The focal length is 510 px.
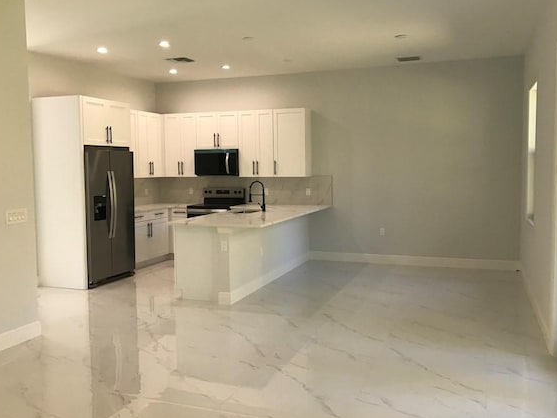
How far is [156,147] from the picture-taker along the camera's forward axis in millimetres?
8227

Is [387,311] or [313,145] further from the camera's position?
[313,145]

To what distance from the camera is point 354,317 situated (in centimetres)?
490

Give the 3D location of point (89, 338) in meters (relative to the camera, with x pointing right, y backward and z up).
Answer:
(-1.63, -4.44, -1.12)

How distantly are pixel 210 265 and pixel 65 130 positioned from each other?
2440 millimetres

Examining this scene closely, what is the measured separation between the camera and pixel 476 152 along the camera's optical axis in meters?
7.08

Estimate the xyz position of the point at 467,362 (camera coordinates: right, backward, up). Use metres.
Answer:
(1.40, -3.74, -1.14)

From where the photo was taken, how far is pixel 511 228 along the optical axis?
22.8ft

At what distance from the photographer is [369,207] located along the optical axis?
768 cm

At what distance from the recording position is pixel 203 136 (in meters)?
8.15

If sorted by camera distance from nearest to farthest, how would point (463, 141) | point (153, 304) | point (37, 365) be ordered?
point (37, 365) → point (153, 304) → point (463, 141)

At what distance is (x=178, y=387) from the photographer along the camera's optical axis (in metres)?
3.40

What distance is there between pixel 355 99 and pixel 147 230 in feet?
12.0

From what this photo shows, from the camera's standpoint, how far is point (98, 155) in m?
6.29

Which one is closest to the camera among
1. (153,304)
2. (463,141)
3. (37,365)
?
(37,365)

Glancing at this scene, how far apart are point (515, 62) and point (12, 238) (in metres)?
6.39

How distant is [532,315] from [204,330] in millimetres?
3143

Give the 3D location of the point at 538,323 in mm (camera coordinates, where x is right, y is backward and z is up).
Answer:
(2383, -4604, -1049)

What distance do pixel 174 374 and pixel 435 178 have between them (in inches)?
199

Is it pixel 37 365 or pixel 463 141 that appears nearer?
pixel 37 365

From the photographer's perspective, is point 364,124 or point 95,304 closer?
point 95,304

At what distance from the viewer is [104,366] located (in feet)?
12.5

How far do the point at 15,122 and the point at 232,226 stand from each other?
218 cm
